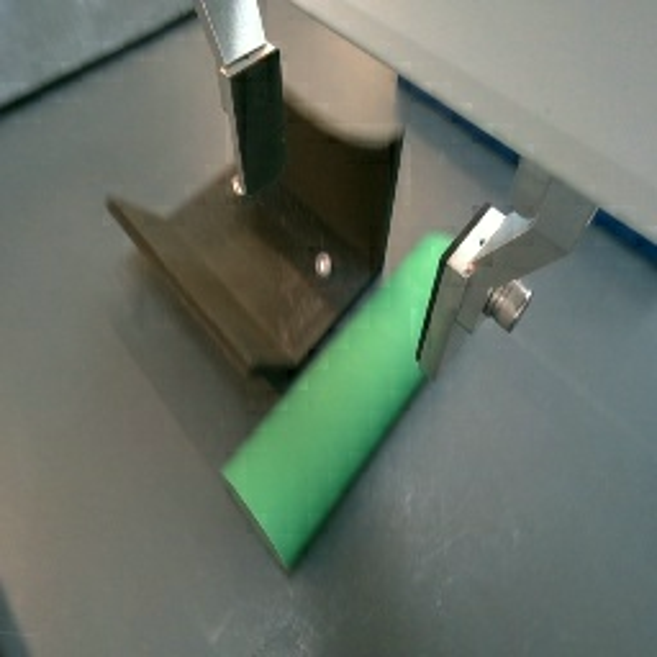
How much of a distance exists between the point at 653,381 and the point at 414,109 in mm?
217

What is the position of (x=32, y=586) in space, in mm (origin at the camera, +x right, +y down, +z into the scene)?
(-124, 83, 170)

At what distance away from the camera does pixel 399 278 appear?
0.211m

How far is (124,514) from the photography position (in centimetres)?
18.4

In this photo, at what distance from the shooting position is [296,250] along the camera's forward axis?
24.6 centimetres

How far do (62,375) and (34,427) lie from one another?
0.92 inches

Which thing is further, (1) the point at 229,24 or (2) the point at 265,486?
(2) the point at 265,486

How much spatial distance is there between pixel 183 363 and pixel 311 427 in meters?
0.086

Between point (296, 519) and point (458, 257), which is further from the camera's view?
point (296, 519)

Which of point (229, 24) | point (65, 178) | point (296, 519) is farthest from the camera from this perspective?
point (65, 178)

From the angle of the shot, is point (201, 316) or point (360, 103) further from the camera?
point (360, 103)

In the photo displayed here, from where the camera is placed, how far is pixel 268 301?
0.750 feet

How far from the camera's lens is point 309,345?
21.6 centimetres

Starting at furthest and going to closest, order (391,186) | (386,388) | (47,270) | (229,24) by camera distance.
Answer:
(47,270) > (391,186) > (386,388) > (229,24)

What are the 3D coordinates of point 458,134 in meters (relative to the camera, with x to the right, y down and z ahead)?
(0.107, -0.113, 0.311)

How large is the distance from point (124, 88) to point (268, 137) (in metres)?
0.241

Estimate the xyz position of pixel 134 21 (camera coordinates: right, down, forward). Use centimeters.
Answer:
(-16.7, -20.6, 35.4)

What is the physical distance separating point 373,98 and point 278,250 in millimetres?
153

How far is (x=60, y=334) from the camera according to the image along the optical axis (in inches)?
8.88

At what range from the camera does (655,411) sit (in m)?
0.209

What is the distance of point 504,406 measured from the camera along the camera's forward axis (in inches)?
8.24

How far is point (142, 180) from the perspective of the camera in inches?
11.13

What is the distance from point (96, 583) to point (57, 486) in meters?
0.043
